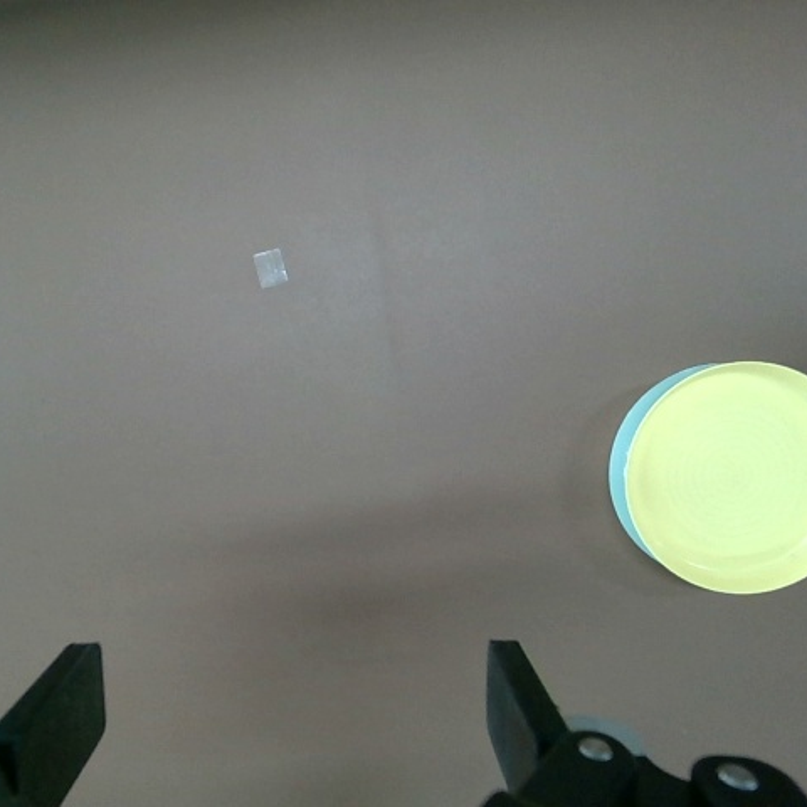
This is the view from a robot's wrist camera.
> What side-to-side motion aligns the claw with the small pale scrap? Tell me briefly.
Estimate: 46 mm left.
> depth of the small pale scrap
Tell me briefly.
Around 549 mm.
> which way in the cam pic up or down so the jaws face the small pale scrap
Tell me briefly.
It's up.
